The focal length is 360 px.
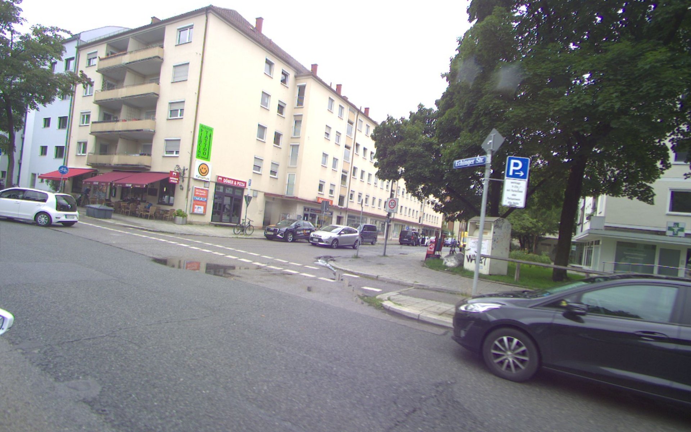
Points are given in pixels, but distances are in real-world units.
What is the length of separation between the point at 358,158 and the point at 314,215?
8733mm

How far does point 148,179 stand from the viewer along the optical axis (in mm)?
25579

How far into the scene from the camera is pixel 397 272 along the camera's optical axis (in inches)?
501

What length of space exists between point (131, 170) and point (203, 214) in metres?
8.32

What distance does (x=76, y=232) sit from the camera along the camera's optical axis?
14237mm

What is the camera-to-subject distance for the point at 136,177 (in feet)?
87.1

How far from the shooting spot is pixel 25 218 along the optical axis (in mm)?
14569

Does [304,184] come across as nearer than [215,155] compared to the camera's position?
No

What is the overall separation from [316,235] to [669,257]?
2109 centimetres

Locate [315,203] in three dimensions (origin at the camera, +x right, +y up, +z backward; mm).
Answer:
(-3099, 2094, -34727)

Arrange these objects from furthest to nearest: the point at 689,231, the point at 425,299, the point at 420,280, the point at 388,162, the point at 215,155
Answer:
the point at 215,155, the point at 689,231, the point at 388,162, the point at 420,280, the point at 425,299

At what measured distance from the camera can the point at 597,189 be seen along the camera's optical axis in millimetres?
18511

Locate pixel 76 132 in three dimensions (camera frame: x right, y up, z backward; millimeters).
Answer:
(-26091, 8662, -34208)

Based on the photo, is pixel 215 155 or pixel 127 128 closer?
pixel 215 155

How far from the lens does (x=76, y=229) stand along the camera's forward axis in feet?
49.6

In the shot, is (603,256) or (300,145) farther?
(300,145)

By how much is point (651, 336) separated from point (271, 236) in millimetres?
20521

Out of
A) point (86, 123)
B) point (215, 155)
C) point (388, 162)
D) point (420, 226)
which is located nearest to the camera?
point (388, 162)

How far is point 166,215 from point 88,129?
1549 cm

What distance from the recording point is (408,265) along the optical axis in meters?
15.4

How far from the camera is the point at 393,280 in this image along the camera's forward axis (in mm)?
10977

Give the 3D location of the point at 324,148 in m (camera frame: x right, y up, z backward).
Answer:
(-2.29, 7.48, -35.87)

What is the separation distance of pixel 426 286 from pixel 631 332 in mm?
6697
